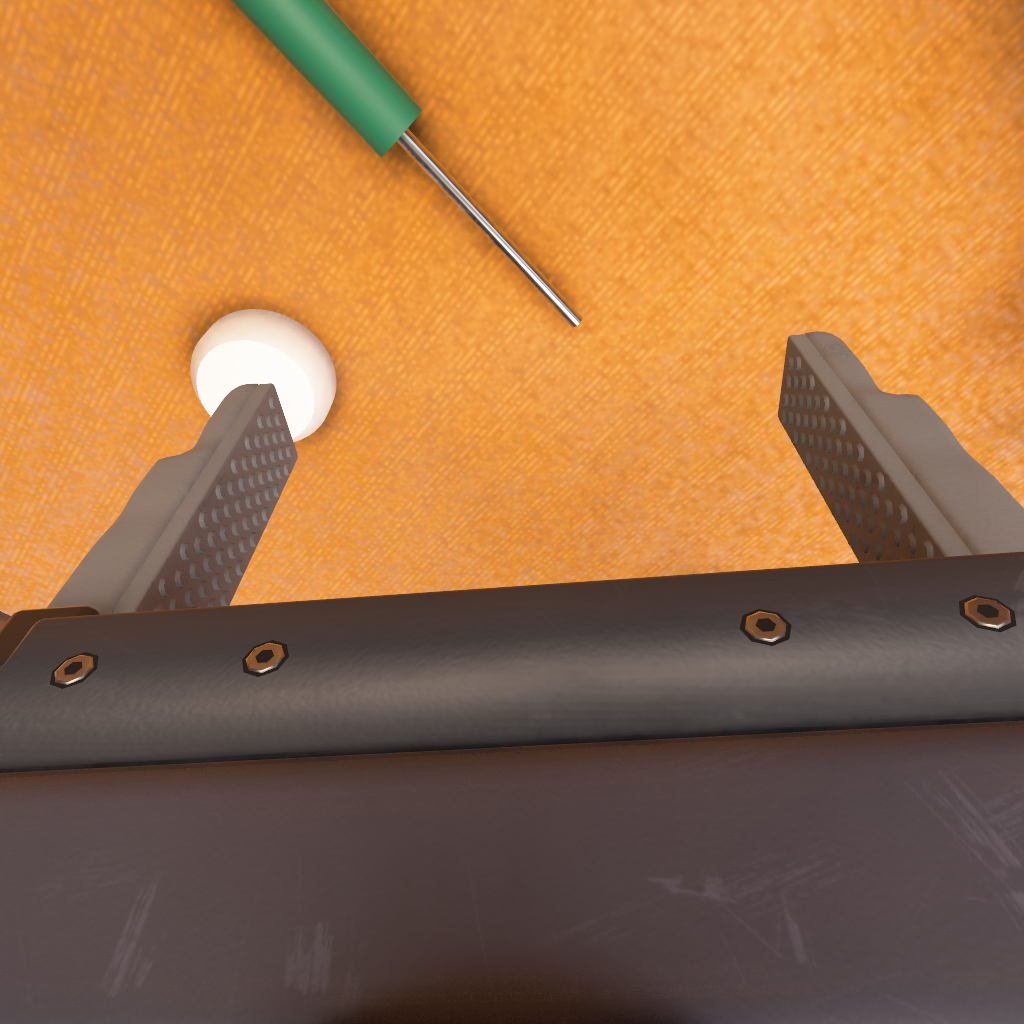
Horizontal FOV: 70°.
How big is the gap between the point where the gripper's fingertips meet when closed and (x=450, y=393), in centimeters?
8.3

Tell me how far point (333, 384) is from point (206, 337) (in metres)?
0.040

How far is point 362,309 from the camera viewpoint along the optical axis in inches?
8.78

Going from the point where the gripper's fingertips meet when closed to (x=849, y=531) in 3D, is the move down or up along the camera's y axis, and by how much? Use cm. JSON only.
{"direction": "down", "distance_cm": 2.9}

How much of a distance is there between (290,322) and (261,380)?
20 mm

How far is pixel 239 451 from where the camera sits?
14.0 cm

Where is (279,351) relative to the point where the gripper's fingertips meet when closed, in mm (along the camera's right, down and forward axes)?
(-73, -23, 55)

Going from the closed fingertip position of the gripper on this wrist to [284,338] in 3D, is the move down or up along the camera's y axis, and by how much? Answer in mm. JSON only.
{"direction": "up", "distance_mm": 27}

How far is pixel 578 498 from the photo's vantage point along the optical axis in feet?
0.871

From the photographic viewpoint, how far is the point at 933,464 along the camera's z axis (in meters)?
0.109

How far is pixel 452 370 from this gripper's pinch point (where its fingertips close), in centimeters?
7.9

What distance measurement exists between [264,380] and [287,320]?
20 millimetres

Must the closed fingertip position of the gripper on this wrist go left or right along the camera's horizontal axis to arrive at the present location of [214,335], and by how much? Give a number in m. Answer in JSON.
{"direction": "left", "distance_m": 0.093}

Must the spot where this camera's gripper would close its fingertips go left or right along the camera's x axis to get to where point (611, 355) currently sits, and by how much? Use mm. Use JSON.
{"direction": "right", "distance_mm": 28}

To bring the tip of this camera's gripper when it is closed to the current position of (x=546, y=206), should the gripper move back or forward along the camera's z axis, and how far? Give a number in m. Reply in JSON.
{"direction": "forward", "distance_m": 0.042}

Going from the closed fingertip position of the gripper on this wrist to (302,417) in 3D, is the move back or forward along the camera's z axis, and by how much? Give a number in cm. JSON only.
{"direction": "forward", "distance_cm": 6.8}

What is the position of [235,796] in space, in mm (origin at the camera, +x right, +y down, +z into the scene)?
(-23, 24, 61)

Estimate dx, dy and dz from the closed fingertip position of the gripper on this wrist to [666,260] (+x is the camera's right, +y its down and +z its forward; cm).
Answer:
(4.2, -4.9, 5.1)

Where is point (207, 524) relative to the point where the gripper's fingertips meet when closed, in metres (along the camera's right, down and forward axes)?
(-0.056, 0.027, -0.038)

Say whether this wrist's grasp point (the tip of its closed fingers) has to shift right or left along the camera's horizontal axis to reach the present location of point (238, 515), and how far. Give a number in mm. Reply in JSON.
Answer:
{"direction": "left", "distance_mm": 56}
